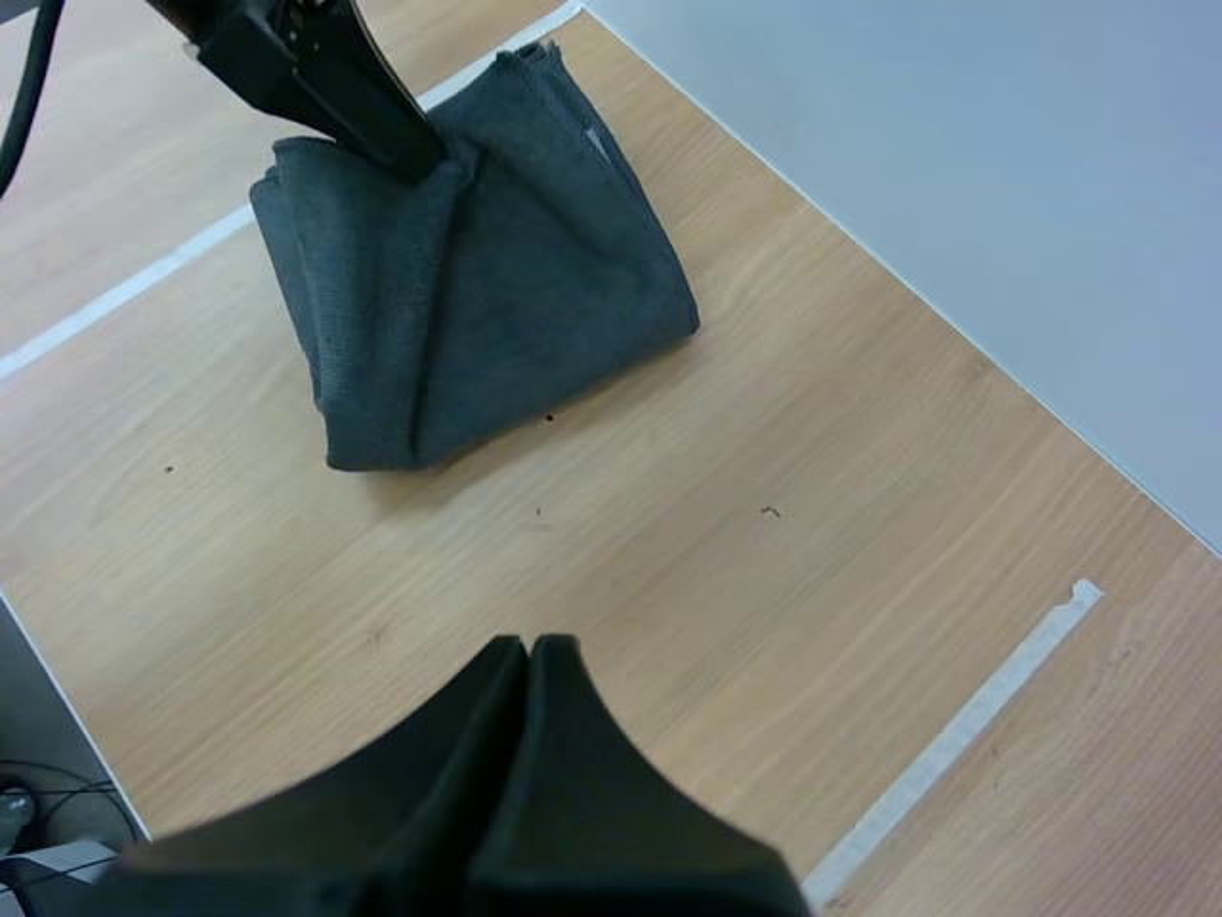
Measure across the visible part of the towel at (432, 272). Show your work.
Actual size ≈ 18.9 cm
Edges: (294, 328), (641, 188)
Size in the image = √((641 − 294)² + (328 − 188)²) = 374 px
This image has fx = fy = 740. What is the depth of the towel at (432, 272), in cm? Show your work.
Distance from the camera = focal length × actual size ÷ size in the image = 740 × 18.9 ÷ 374 = 37.4 cm
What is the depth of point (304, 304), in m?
0.360
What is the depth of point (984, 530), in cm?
36.0
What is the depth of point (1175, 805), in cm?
32.0
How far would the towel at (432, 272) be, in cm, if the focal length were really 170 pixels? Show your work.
Distance from the camera = focal length × actual size ÷ size in the image = 170 × 18.9 ÷ 374 = 8.6 cm
